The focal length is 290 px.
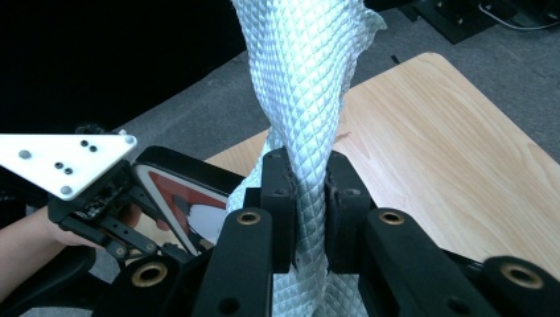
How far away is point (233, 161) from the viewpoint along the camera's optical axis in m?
0.47

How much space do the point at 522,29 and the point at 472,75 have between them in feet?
1.02

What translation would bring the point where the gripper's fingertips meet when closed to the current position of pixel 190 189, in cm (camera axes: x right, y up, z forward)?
(-5.8, -1.1, 4.6)

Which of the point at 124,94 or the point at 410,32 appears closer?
the point at 124,94

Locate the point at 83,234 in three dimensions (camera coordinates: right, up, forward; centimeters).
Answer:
(-15.1, -5.9, 22.1)

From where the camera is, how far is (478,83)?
1123 mm

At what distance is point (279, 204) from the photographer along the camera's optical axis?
76mm

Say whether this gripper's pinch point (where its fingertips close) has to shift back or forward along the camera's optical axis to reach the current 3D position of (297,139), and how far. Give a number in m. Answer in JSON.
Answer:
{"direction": "back", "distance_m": 0.028}

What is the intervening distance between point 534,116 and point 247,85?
3.703 feet

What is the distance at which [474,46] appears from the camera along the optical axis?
3.940 ft

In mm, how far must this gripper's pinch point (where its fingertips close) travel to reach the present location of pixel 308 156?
29

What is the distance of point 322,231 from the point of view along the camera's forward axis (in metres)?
0.09

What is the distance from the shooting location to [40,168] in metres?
0.18

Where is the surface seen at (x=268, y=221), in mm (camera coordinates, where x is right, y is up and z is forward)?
(-3, -15, 69)

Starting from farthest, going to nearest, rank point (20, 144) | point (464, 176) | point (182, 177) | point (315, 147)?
point (464, 176) → point (20, 144) → point (182, 177) → point (315, 147)

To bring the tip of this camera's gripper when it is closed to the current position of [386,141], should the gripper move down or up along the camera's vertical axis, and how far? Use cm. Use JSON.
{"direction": "up", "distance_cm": 3.1}

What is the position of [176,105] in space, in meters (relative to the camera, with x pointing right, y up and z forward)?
(-0.500, 0.259, 1.394)

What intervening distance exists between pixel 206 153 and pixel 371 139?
925 millimetres

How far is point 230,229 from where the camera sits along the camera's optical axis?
0.217 ft

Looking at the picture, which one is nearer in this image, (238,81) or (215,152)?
(215,152)

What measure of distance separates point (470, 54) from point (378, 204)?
45.31 inches

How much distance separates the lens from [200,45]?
1120mm

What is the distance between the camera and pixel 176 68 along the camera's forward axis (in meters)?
1.16

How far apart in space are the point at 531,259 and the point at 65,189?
1.492ft

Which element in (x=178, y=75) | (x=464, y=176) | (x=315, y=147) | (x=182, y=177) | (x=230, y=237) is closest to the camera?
(x=230, y=237)

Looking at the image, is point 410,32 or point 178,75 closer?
point 178,75

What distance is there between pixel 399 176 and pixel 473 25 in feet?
4.06
